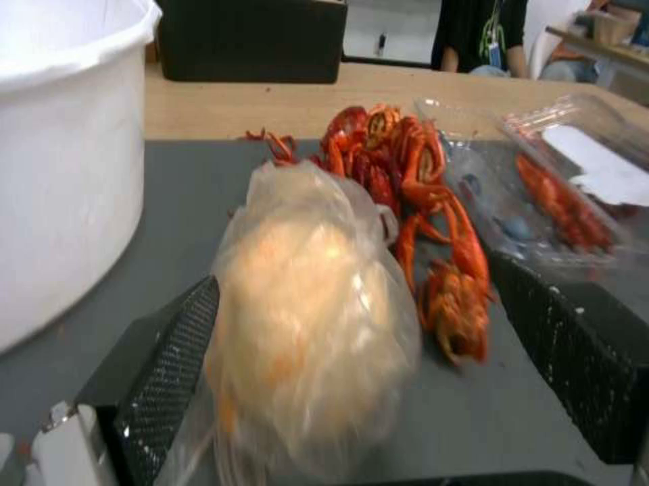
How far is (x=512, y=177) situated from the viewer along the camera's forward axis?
0.312m

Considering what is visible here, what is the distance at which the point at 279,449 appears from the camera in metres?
0.105

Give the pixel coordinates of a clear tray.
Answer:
(561, 181)

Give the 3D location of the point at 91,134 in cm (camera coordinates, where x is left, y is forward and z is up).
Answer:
(9.5, 13.3, 3.4)

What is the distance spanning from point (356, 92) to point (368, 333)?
394 mm

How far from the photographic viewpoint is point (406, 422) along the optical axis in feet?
0.473

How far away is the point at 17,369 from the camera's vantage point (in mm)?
136

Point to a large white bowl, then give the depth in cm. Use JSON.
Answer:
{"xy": [61, 169], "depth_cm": 12.5}

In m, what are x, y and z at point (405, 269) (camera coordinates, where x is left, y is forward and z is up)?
(-0.048, 0.193, -0.010)

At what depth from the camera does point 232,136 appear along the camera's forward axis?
0.309 m

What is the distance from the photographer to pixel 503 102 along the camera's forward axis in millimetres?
538

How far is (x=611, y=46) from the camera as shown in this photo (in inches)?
47.98

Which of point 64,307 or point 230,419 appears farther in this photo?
point 64,307

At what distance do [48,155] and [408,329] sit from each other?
0.140 meters

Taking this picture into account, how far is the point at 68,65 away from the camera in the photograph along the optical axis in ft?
0.354

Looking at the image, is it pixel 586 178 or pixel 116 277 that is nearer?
pixel 116 277

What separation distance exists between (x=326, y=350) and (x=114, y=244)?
13.4 centimetres

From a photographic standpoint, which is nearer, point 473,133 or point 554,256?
point 554,256

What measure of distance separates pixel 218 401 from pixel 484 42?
72.07 inches
